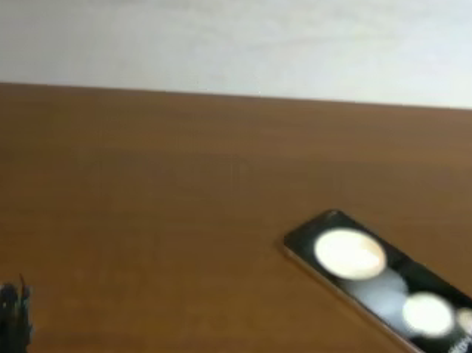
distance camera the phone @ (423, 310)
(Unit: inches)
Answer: Depth: 13.4 inches.
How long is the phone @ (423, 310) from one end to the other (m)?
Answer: Somewhere around 0.156 metres.
